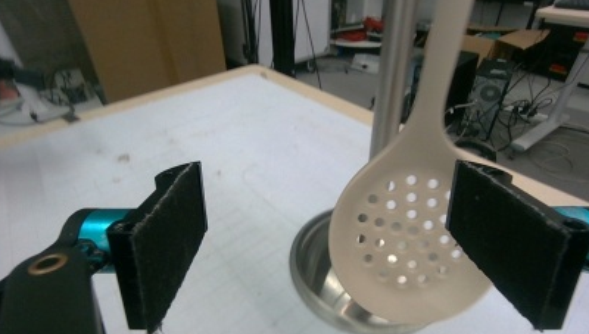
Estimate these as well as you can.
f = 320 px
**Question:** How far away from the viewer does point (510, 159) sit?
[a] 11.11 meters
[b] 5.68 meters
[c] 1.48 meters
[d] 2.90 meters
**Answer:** [c] 1.48 meters

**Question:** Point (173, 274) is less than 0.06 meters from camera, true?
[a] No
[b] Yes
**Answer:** [a] No

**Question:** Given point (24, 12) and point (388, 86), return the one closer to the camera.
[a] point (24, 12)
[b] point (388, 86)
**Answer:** [b] point (388, 86)

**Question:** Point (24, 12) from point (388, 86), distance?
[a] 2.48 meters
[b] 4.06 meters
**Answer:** [a] 2.48 meters

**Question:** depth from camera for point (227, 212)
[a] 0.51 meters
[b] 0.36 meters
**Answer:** [b] 0.36 meters

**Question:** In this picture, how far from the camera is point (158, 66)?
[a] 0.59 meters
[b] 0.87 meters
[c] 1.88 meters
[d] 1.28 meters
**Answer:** [c] 1.88 meters

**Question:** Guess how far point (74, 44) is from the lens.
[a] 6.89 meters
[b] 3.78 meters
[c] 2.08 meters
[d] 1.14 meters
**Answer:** [c] 2.08 meters

